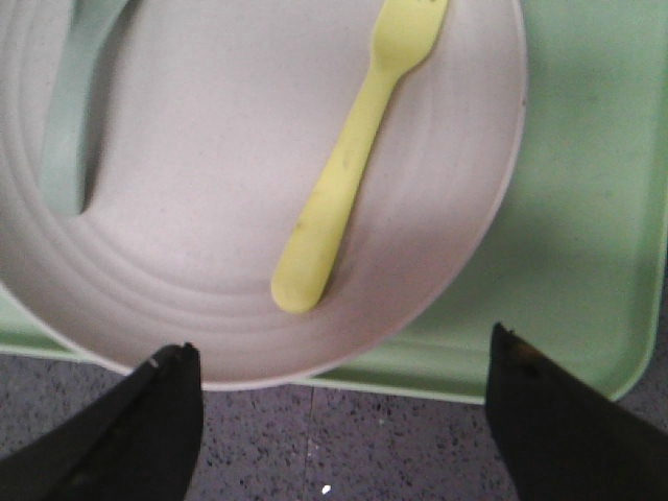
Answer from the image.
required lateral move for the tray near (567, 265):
right
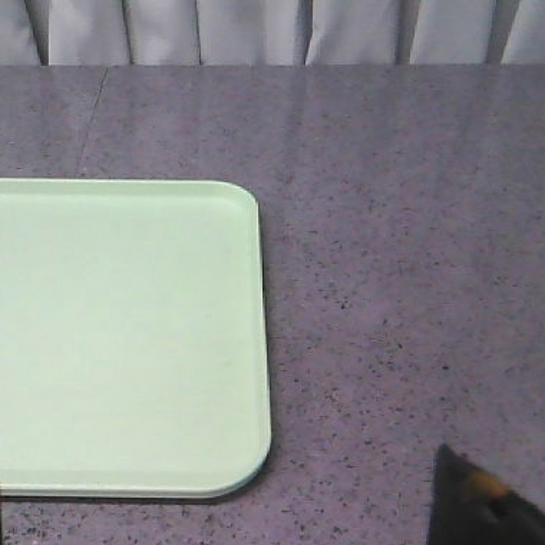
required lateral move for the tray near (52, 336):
left
